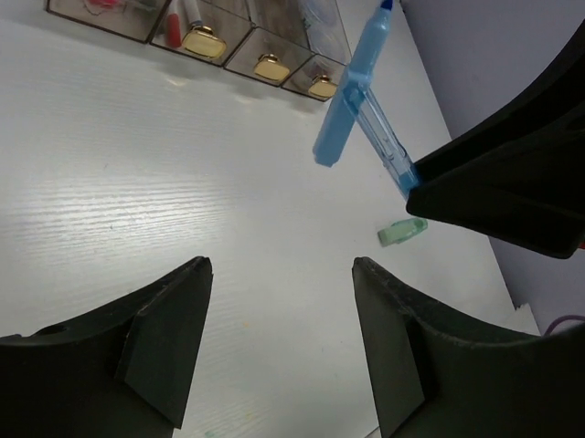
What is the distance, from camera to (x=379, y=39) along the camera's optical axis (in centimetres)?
15.0

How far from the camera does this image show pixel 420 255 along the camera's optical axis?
1.707ft

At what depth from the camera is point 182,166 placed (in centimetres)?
31.5

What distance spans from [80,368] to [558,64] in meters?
0.223

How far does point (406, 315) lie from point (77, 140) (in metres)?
0.274

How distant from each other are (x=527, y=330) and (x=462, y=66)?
0.555 metres

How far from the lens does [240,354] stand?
0.297 meters

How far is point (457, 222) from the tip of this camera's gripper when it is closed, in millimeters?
99

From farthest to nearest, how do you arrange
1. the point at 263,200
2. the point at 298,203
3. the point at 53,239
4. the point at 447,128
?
1. the point at 447,128
2. the point at 298,203
3. the point at 263,200
4. the point at 53,239

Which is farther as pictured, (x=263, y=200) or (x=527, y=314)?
(x=527, y=314)

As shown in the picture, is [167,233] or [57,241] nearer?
[57,241]

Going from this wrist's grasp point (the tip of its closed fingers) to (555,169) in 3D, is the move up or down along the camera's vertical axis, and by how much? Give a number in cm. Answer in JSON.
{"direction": "up", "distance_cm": 4.1}

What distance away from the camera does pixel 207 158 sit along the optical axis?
335 mm

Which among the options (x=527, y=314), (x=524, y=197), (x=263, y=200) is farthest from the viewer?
(x=527, y=314)

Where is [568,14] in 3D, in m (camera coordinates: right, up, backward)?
(0.480, 0.369, -0.624)

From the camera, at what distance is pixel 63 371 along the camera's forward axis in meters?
0.056

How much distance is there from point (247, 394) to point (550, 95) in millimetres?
284

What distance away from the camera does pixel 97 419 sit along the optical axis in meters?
0.070

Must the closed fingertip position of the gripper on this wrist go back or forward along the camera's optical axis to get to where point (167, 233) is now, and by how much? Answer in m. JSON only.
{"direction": "forward", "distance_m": 0.139}

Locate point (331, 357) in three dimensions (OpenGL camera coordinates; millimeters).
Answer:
(36, -134, -358)

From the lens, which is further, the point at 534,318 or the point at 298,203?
the point at 534,318

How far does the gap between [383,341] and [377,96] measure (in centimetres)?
55.5

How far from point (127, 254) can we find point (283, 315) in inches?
5.87

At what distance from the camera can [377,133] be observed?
0.167 m

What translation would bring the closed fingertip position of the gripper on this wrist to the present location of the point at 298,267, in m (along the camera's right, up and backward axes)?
(0.009, -0.028, -0.217)

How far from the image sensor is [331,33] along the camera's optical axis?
442 mm

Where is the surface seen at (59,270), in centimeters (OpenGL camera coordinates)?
(-15.4, -3.0, -23.3)
